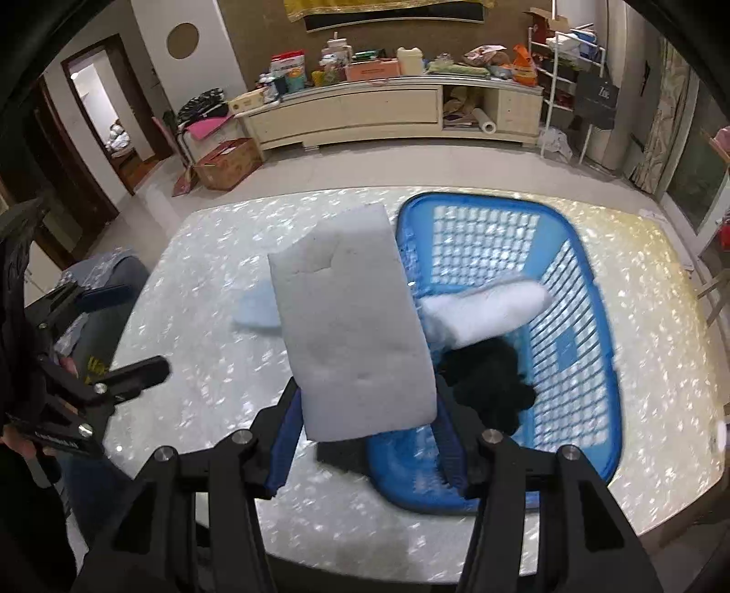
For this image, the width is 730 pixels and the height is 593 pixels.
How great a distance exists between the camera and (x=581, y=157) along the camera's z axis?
1098 millimetres

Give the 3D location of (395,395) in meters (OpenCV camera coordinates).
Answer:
(0.010, 0.031, 0.098)

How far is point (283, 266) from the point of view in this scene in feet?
0.354

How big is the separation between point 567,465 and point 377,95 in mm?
1595

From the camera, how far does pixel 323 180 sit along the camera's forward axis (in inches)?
50.41

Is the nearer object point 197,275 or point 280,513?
point 280,513

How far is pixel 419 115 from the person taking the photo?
1.226m

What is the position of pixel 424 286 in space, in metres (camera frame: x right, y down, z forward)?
(0.067, -0.028, 0.319)

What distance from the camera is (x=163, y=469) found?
0.176 feet

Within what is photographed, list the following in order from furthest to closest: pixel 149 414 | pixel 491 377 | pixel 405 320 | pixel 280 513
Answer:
pixel 149 414
pixel 280 513
pixel 491 377
pixel 405 320

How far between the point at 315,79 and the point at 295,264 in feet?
5.181

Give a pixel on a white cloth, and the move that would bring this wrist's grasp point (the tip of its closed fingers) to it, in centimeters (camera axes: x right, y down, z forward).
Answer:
(492, 311), offset (10.0, -3.6, 7.9)

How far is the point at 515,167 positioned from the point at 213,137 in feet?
6.089

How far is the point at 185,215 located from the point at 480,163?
1.754 metres

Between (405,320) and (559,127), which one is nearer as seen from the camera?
(405,320)

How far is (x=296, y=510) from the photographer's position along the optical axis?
0.720 ft

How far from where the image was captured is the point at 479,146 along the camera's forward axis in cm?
129.8

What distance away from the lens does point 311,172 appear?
1342mm
